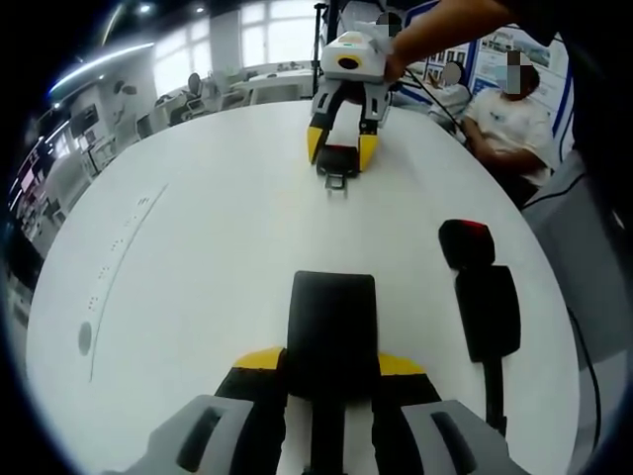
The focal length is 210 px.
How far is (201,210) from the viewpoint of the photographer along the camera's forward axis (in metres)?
0.204

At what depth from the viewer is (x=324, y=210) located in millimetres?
202

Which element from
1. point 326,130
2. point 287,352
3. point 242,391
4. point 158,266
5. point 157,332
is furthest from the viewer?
point 326,130

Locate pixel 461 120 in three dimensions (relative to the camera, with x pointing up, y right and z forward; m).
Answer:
(0.692, 0.691, 0.735)

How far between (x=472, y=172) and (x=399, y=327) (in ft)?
1.061

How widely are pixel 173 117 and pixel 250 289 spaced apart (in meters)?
4.164

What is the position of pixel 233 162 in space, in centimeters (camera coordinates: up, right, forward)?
(13.8, -13.7, 26.8)

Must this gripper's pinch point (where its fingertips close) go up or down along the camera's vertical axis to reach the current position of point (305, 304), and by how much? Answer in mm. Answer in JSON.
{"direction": "up", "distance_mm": 32}

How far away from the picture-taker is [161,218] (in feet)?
0.652

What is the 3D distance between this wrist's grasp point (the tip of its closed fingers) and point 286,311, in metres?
0.044

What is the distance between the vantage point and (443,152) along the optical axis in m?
0.320

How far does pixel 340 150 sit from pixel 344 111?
12.81 inches

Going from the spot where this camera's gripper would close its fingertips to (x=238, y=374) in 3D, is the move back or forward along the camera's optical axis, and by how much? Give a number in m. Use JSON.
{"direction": "back", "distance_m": 0.040}

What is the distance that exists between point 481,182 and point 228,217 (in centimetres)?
37.7

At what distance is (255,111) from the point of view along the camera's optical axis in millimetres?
466

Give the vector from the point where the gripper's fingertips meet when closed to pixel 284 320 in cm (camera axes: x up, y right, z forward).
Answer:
(1.5, -3.2, 2.1)

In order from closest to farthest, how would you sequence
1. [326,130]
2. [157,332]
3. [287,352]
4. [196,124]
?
[287,352]
[157,332]
[326,130]
[196,124]

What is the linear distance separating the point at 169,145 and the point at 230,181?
0.349 metres

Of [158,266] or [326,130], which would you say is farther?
[326,130]

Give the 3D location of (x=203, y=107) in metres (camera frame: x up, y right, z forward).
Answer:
(2.373, -1.961, 2.287)

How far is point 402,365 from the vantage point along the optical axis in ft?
0.281

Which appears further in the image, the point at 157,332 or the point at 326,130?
the point at 326,130

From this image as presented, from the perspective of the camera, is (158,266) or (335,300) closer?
(335,300)

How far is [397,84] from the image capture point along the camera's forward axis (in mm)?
213

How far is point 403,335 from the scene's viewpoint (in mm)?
130

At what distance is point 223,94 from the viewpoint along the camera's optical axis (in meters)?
1.526

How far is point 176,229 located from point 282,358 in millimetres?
188
